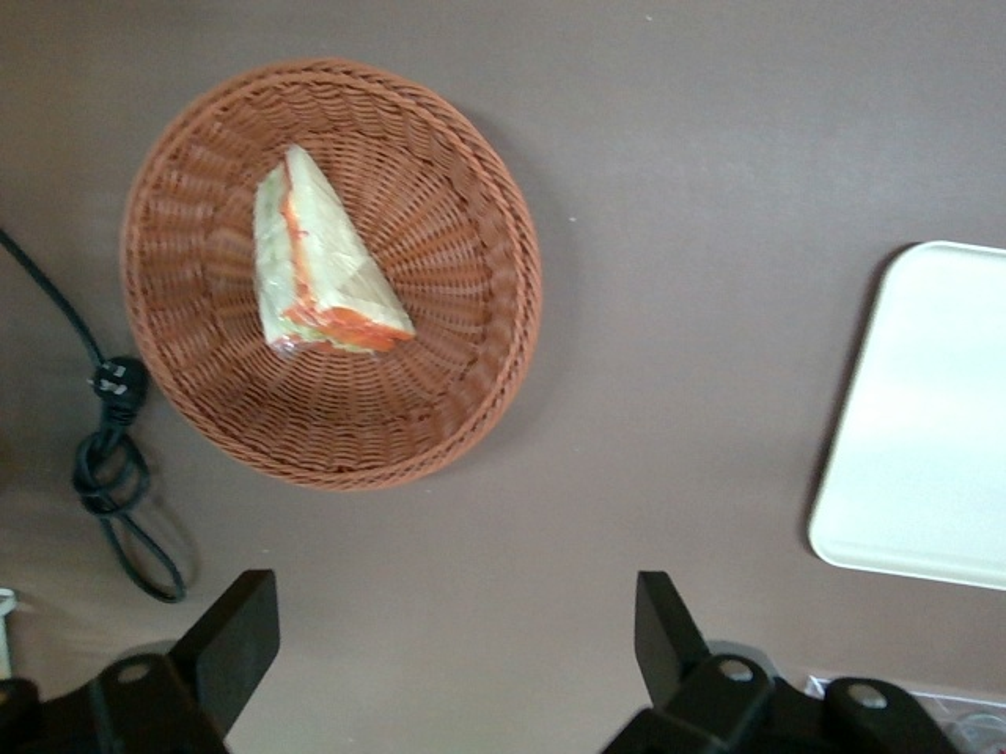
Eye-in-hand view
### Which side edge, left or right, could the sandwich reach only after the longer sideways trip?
right

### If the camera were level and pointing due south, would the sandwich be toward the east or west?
east

